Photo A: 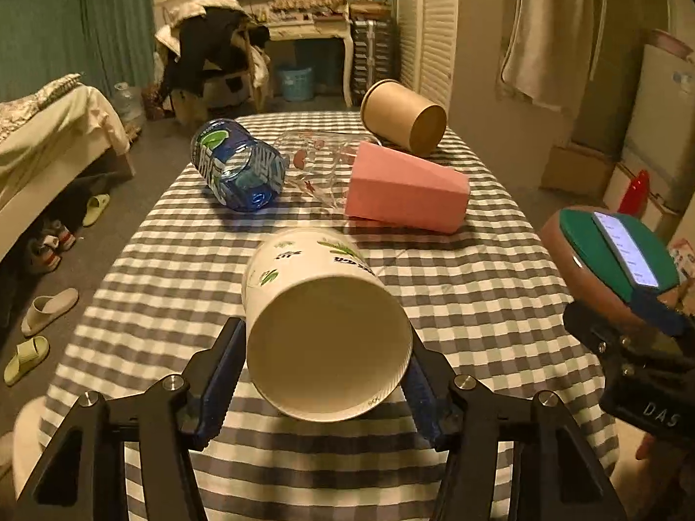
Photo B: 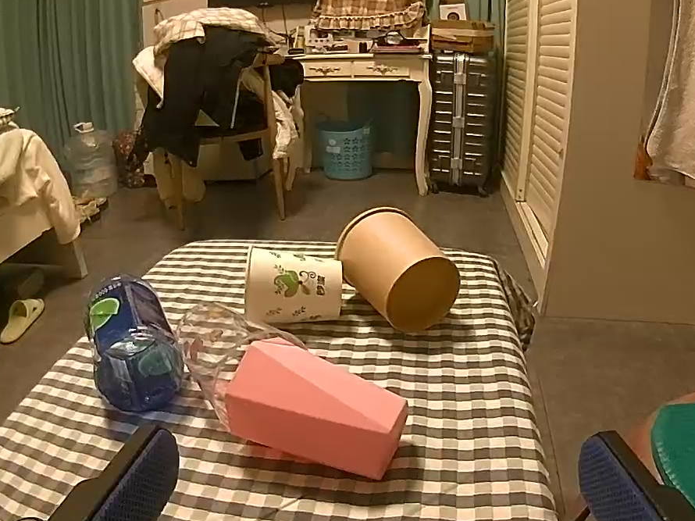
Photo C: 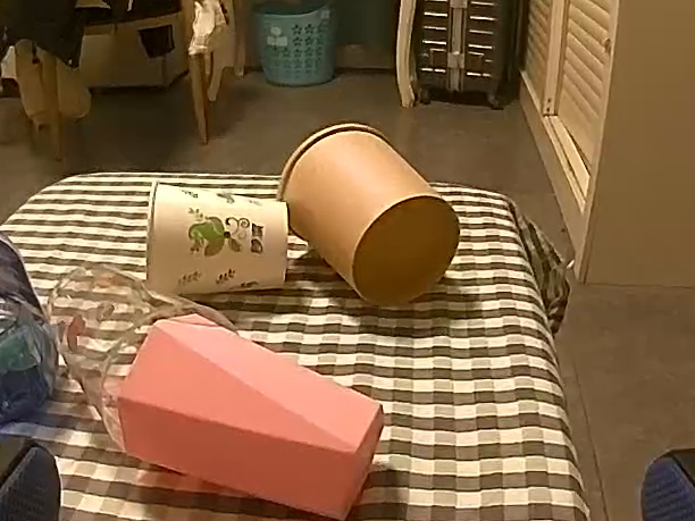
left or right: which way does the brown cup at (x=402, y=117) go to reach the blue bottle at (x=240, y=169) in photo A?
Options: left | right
left
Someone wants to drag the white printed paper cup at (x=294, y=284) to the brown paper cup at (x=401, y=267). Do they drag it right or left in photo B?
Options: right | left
right
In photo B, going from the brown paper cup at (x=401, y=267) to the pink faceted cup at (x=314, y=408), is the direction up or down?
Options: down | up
down
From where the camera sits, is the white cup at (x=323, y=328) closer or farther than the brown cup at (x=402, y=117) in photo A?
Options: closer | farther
closer
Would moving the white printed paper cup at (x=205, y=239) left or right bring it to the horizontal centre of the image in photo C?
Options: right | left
right
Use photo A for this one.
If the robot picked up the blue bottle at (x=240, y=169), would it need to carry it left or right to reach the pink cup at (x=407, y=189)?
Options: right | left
right
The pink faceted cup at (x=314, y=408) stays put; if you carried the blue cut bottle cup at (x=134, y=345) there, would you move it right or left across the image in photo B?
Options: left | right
right
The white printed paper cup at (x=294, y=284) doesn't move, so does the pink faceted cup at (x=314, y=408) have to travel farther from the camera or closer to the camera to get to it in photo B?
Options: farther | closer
farther
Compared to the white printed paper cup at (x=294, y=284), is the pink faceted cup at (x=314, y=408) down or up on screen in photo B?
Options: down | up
down
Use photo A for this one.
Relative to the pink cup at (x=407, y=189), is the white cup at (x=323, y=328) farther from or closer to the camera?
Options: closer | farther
closer
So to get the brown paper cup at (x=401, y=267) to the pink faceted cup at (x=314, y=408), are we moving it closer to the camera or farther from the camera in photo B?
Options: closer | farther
closer
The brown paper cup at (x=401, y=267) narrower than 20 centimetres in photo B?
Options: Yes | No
Yes
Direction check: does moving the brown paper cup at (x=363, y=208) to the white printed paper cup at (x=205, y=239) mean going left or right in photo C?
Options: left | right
left
